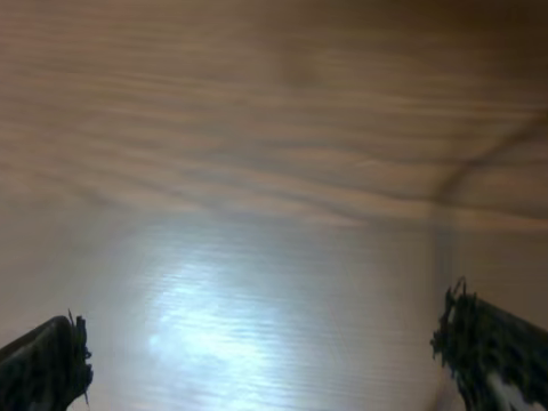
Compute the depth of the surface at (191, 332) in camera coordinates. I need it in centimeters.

Roughly 28.1 centimeters.

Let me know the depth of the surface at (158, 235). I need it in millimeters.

Close to 267 millimeters.

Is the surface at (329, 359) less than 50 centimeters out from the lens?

Yes.

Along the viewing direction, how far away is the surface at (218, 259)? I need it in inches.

Depth: 10.7 inches.

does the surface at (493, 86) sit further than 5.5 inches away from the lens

Yes.

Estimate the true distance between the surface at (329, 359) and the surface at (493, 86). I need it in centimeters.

About 22.5 centimeters, straight-line.

